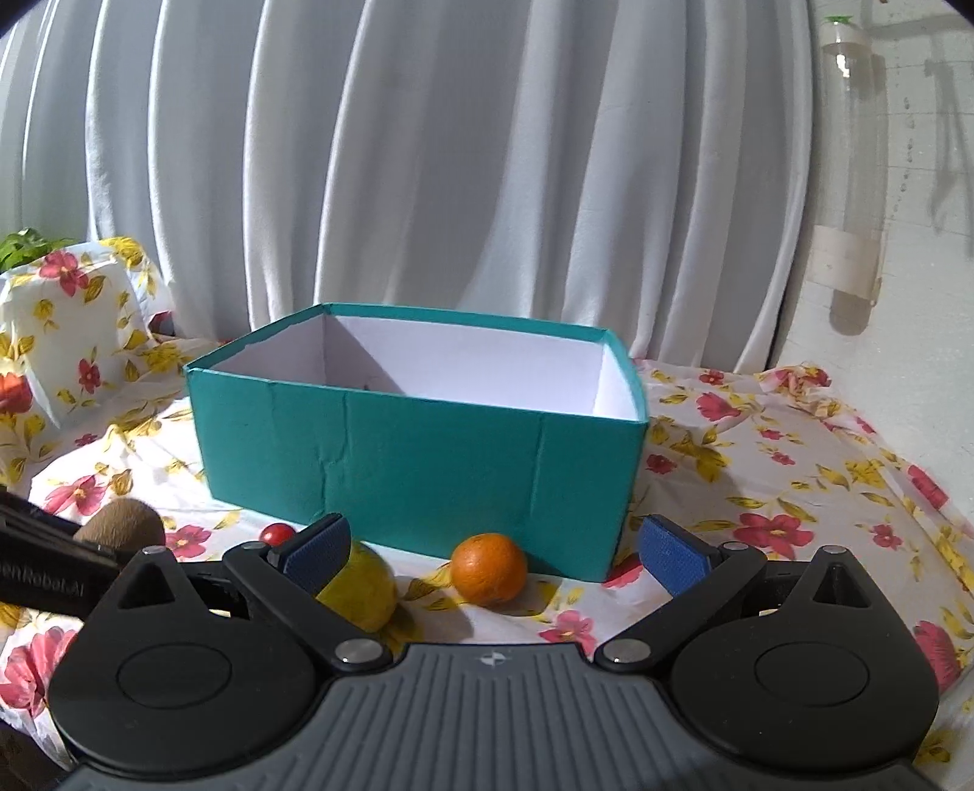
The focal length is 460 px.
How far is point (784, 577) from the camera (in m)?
0.072
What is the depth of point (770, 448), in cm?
44.2
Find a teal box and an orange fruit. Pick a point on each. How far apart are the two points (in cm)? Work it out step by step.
Teal box: pixel (434, 426), depth ~ 22.9 cm
Orange fruit: pixel (488, 567), depth ~ 22.3 cm
Difference in the image plane ~ 7.7 cm
Depth difference = 22.9 - 22.3 = 0.6 cm
Distance = sqrt(difference in the image plane**2 + depth difference**2) = sqrt(7.7**2 + 0.6**2) = 7.7 cm
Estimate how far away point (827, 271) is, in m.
0.439
